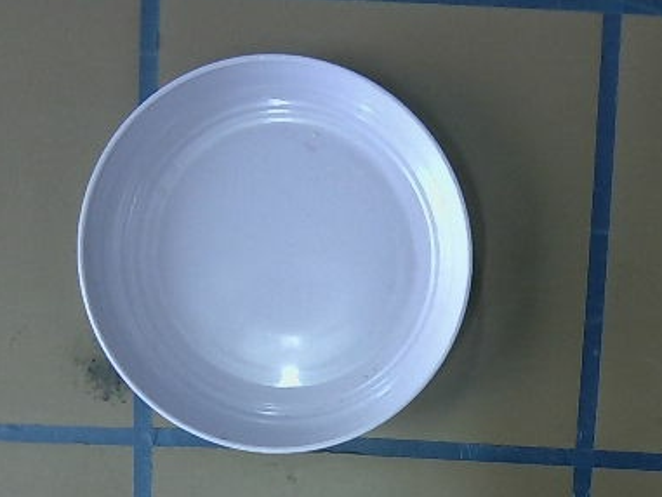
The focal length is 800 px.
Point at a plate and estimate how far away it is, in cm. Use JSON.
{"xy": [277, 244], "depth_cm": 42.5}
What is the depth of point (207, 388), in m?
0.43
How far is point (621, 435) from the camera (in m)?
0.43
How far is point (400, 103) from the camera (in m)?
0.40
